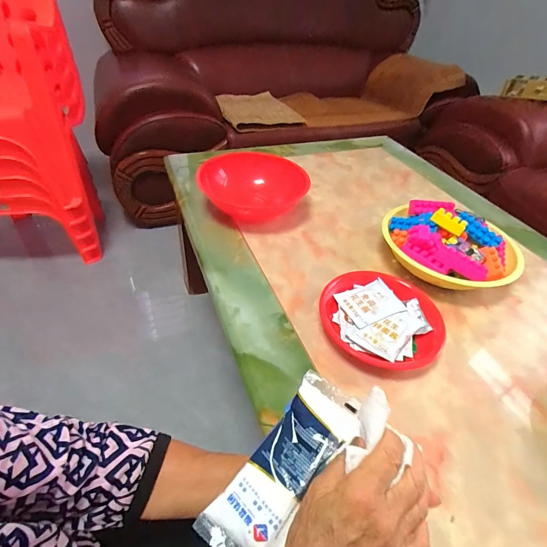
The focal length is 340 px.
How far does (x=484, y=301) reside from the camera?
631mm

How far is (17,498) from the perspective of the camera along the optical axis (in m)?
0.239

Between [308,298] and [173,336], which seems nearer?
[308,298]

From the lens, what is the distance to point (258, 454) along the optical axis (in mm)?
310

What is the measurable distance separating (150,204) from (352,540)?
141.6 cm

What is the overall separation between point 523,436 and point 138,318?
44.99 inches

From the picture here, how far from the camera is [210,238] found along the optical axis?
711 mm

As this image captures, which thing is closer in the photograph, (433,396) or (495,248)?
(433,396)

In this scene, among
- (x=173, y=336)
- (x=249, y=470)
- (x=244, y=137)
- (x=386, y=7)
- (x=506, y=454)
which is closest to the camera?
(x=249, y=470)

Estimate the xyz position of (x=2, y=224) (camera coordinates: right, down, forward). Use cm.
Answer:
(-131.0, -23.7, 158.2)

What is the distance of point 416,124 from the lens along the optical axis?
1686mm

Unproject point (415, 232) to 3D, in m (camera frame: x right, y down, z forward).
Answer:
(0.261, -0.076, 0.626)

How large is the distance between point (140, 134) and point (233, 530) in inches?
52.31

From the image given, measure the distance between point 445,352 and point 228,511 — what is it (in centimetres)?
40.0

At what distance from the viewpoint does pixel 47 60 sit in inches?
43.25

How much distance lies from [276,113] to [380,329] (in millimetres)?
1209

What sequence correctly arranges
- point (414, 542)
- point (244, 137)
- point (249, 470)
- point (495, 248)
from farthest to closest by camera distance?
point (244, 137) → point (495, 248) → point (249, 470) → point (414, 542)

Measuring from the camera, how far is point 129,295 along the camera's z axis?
1284 millimetres

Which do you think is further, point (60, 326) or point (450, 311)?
point (60, 326)

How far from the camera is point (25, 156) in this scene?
3.253 feet

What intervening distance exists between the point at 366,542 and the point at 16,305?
1.449m

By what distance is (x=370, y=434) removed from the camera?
282 mm

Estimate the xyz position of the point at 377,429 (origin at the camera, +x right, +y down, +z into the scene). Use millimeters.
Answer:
(86, 130, 282)
